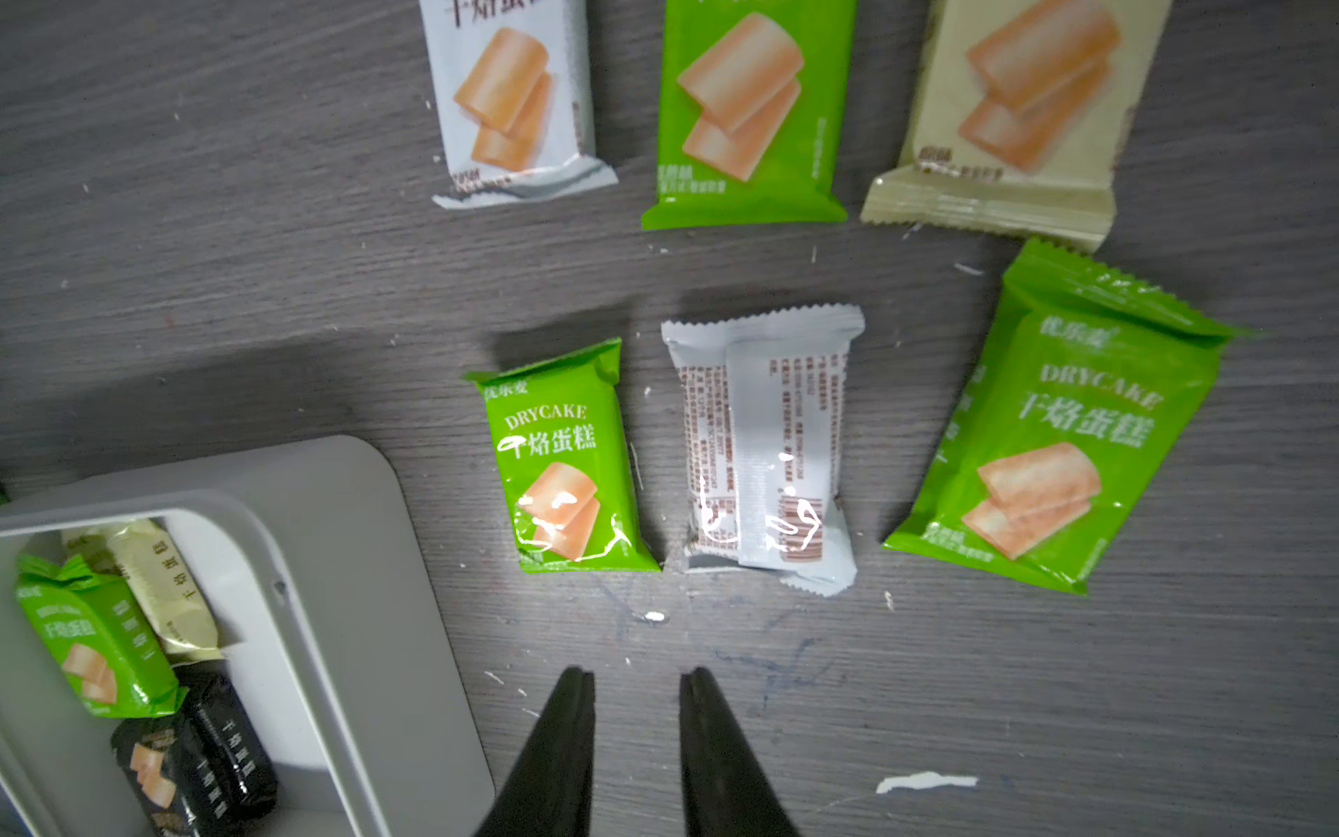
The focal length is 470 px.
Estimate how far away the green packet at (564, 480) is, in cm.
15.0
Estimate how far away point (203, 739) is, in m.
0.222
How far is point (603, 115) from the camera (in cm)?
13.7
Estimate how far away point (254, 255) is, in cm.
17.6
